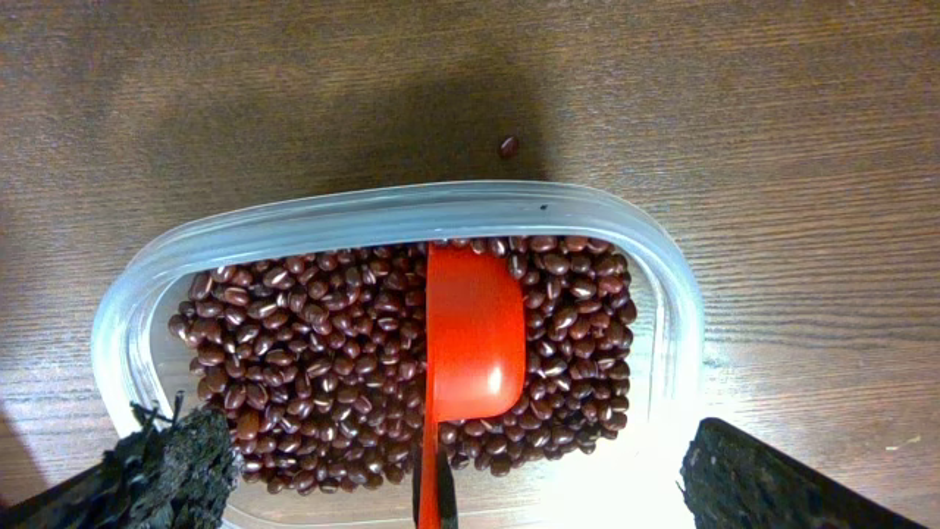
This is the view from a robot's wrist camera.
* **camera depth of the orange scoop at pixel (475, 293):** 13.7cm
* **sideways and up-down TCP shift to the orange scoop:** Right: 0.3cm; up: 0.6cm
